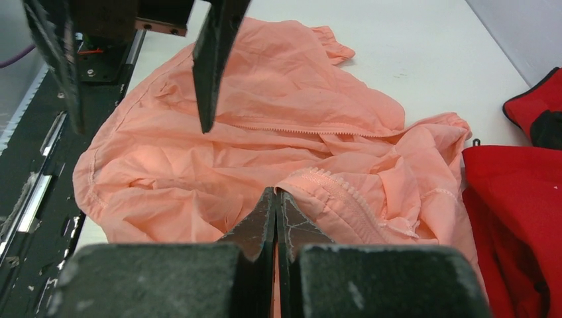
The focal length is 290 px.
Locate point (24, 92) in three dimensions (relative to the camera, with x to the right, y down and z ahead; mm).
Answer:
(-366, -97, 408)

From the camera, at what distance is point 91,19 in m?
0.192

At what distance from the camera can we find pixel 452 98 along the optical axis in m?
0.490

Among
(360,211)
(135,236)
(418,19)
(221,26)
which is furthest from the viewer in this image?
(418,19)

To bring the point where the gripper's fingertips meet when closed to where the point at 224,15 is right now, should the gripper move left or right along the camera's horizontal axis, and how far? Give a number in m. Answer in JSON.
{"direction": "left", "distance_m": 0.034}

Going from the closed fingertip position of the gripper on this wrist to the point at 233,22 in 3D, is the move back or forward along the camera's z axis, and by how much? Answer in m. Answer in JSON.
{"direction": "forward", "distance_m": 0.046}

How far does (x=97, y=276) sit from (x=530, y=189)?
1.269ft

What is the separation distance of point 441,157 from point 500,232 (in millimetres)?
124

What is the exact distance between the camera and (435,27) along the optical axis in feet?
1.987

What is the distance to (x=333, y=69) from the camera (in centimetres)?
40.2

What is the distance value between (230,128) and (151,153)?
0.108m

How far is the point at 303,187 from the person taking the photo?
0.452 ft

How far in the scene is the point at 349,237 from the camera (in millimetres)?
143

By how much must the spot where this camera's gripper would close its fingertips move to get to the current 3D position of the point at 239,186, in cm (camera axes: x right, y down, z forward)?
(-4.6, 1.5, 19.3)

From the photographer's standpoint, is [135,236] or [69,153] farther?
[69,153]

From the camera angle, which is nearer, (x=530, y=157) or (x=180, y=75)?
(x=530, y=157)

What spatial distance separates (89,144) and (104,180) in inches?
2.97

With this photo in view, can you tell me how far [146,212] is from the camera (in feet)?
0.888

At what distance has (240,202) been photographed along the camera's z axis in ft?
1.089

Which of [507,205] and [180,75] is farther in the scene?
[180,75]

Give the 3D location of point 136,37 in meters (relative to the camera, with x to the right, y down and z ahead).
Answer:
(-0.251, -0.215, 0.499)

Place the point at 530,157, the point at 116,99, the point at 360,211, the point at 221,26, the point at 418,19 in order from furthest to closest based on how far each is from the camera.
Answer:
the point at 418,19 → the point at 116,99 → the point at 530,157 → the point at 221,26 → the point at 360,211

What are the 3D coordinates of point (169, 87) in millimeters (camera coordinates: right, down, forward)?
(-150, -100, 392)

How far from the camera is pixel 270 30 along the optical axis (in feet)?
1.386

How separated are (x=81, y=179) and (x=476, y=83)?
642 mm

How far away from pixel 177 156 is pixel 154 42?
0.254 metres

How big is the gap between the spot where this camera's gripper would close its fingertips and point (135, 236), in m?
0.166
